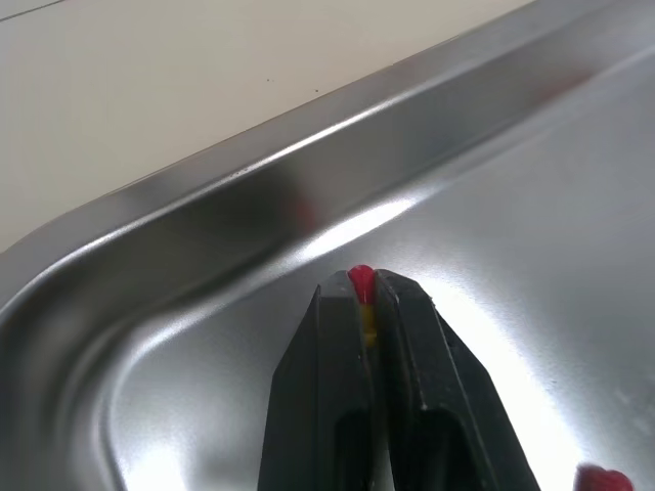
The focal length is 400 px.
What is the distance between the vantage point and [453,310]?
0.355ft

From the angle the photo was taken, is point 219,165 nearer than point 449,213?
Yes

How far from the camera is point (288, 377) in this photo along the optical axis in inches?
2.57

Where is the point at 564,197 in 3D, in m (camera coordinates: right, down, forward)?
(0.072, -0.014, 0.123)

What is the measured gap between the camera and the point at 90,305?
0.085m

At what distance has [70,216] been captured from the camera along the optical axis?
0.278ft

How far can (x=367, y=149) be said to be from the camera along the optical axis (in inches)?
4.13

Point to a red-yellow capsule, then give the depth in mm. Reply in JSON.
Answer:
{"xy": [360, 274], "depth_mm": 102}

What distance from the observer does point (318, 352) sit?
0.066 metres

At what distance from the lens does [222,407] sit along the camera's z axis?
0.309 ft

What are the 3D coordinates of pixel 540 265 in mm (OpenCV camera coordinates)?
(60, 6, 114)

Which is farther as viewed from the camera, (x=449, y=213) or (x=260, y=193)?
(x=449, y=213)

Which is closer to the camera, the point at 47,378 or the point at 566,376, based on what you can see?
the point at 47,378

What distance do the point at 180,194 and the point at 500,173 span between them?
0.312 ft

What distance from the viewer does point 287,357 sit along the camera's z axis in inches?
2.70

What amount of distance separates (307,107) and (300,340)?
5.8 centimetres

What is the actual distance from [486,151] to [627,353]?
69 millimetres
